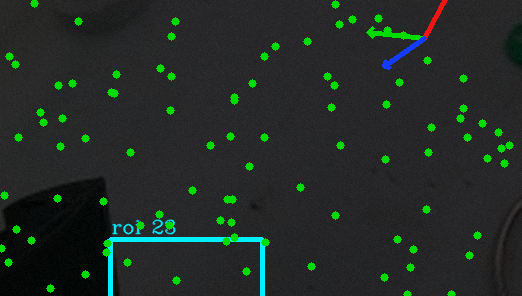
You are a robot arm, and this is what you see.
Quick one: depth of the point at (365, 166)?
247 mm
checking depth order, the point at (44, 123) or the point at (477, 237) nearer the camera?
the point at (477, 237)
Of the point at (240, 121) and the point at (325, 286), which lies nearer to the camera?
the point at (325, 286)
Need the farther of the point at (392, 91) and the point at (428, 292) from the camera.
the point at (392, 91)
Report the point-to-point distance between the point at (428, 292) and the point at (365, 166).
59 mm
